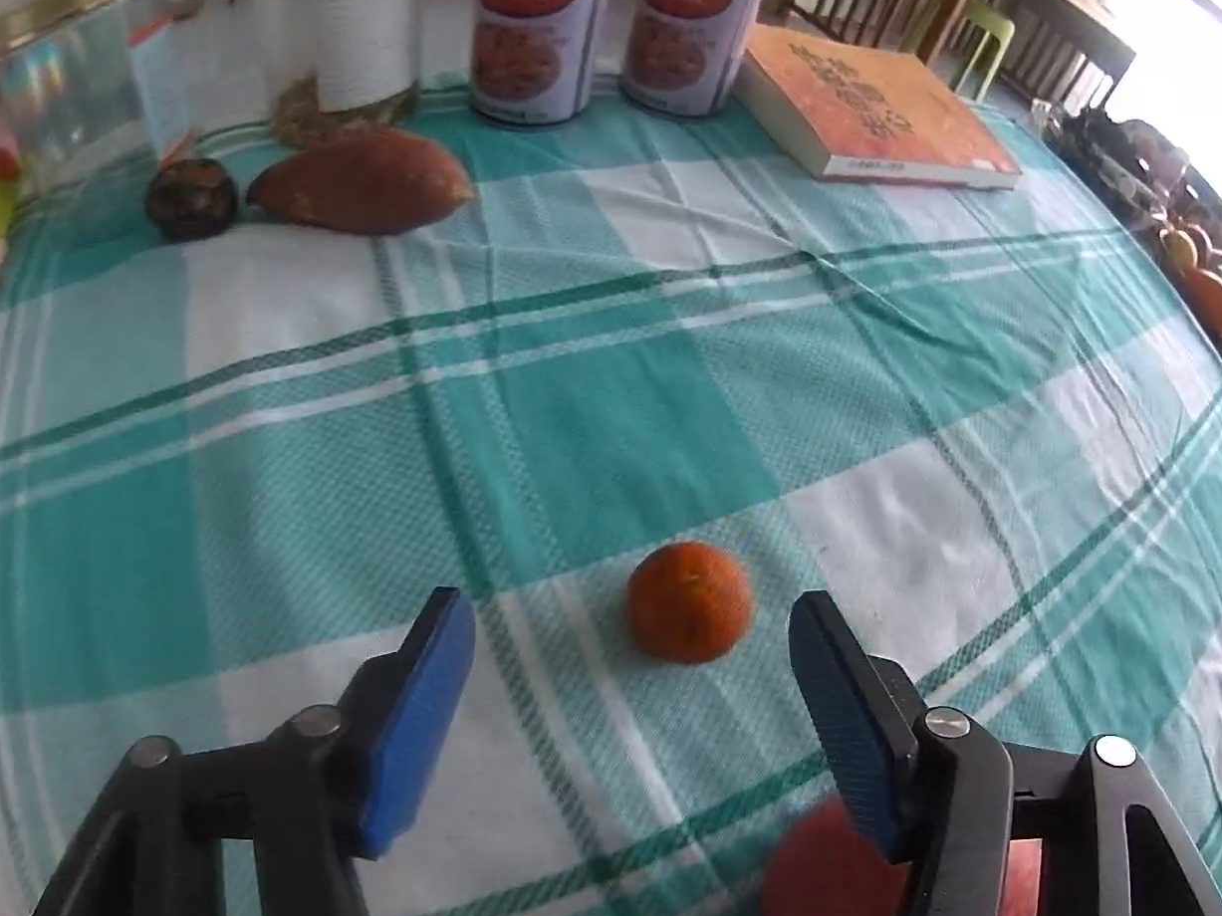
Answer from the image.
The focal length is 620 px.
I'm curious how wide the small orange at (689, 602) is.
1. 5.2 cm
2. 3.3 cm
2.
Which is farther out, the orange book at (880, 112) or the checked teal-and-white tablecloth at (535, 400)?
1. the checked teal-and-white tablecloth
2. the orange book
2.
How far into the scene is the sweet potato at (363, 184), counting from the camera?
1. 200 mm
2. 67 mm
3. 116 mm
1.
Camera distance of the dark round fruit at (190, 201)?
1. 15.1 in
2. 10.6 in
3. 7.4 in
3.
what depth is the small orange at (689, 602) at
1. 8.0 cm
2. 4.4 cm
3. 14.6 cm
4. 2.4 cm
3.
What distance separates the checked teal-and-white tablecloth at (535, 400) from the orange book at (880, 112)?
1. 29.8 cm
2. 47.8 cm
1.
